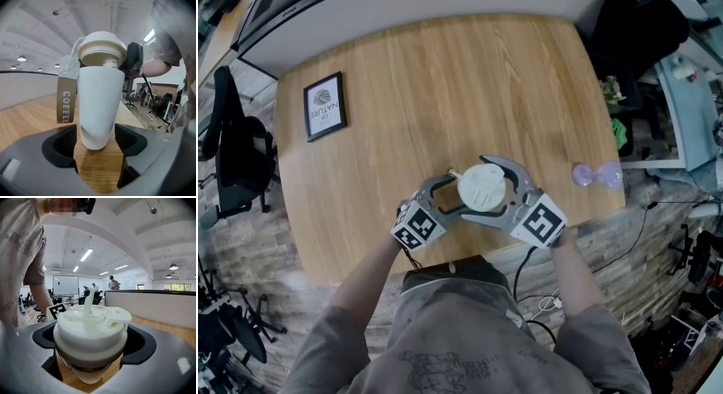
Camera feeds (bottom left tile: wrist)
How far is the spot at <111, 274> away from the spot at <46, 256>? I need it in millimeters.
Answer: Approx. 6367 millimeters
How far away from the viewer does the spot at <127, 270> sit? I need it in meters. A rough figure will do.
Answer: Approx. 5.10 meters
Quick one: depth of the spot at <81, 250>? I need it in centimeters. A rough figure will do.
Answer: Approx. 316 centimeters
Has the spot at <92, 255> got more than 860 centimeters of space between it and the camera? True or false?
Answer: False
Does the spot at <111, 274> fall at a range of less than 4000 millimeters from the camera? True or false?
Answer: False
